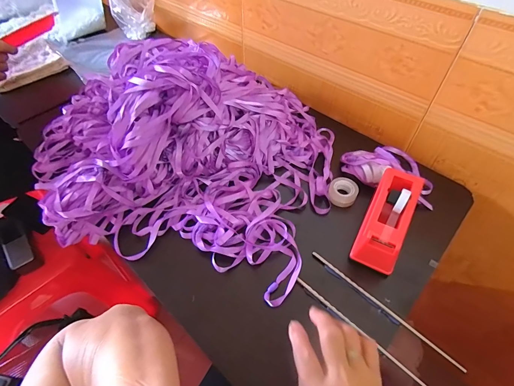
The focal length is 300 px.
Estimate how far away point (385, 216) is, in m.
0.418
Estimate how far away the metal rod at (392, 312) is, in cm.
39.8
